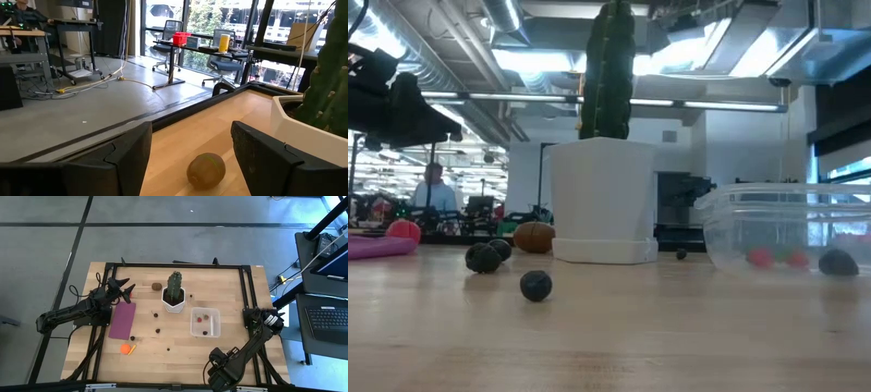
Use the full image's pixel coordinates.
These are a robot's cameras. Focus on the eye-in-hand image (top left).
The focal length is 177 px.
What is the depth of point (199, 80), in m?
3.51
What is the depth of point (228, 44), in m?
2.31
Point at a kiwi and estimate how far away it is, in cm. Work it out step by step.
Pixel: (207, 169)
Edges: (192, 185), (220, 156)
Size in pixels = sqrt((220 - 192)**2 + (185 - 156)**2) = 40 px
Physical size ~ 6.3 cm
Distance = focal length * physical size / size in pixels = 177 * 6.3 / 40 = 27.9 cm
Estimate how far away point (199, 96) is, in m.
2.82
